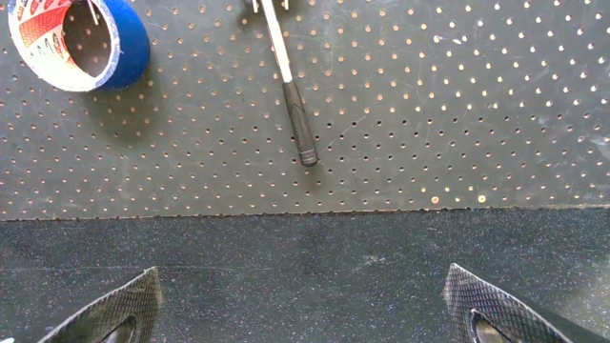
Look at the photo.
<question>move needed by the fingertips to reach the pegboard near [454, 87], gripper frame
Reply in plain English.</question>
<answer>Move the gripper 5.6 inches to the right, 0.2 inches up and 9.3 inches forward.</answer>
<question>Quick sanity check: is the hammer closer than 20 inches to the end effector tips?</question>
<answer>Yep.</answer>
